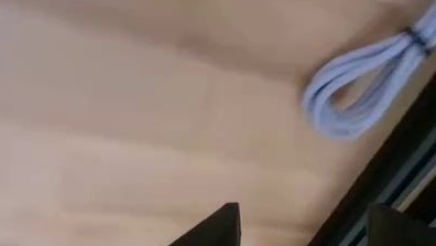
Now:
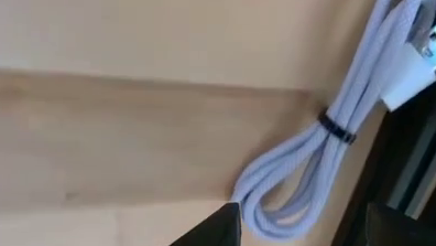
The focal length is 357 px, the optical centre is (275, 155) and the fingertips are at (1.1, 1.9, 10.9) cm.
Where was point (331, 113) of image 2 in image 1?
[416, 27]
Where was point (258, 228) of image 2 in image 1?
[321, 122]
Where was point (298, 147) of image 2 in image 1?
[378, 52]
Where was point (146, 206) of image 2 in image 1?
[237, 73]
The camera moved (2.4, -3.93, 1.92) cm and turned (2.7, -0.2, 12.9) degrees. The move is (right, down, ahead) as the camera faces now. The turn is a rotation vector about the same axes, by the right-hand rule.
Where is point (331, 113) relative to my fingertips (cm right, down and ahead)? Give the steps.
Match in image 1: (416, 27)
Lens distortion: small
With the camera's turn undone = (416, 27) rotated by (-2.7, 0.2, -12.9) degrees = (385, 18)
Shift in y = 18 − 113 = -95 px
Pixels from centre = 18 − 155 = -137 px
Depth = (focal length × move down − pixels from centre × move ahead) ÷ shift = (357 × (-3.93) − (-137) × 1.92) ÷ (-95) = (-1403.01 − (-263.04)) ÷ (-95) = -1139.97 ÷ (-95) = 12.0 cm
Right of the camera = (x − centre x) × depth ÷ focal length = (331 − 275) × 12.0 ÷ 357 = 1.9 cm
Down from the camera = (y − centre y) × depth ÷ focal length = (113 − 155) × 12.0 ÷ 357 = -1.4 cm
From the fingertips = (right, down, depth) − fingertips = (1.9, -1.4, 12.0) − (1.1, 1.9, 10.9) = (0.8, -3.3, 1.1) cm
Is that point where the fingertips would close? no
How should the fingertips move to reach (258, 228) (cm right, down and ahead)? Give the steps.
Match in image 1: (321, 122)
Lens distortion: small
With the camera's turn undone = (321, 122) rotated by (-2.7, 0.2, -12.9) degrees = (315, 129)
Shift in y = 129 − 228 = -99 px
Pixels from centre = 129 − 155 = -26 px
Depth = (focal length × move down − pixels from centre × move ahead) ÷ shift = (357 × (-3.93) − (-26) × 1.92) ÷ (-99) = (-1403.01 − (-49.92)) ÷ (-99) = -1353.09 ÷ (-99) = 13.7 cm
Right of the camera = (x − centre x) × depth ÷ focal length = (258 − 275) × 13.7 ÷ 357 = -0.7 cm
Down from the camera = (y − centre y) × depth ÷ focal length = (228 − 155) × 13.7 ÷ 357 = 2.8 cm
From the fingertips = (right, down, depth) − fingertips = (-0.7, 2.8, 13.7) − (1.1, 1.9, 10.9) = (-1.8, 0.9, 2.8) cm
Is that point where the fingertips would close? no
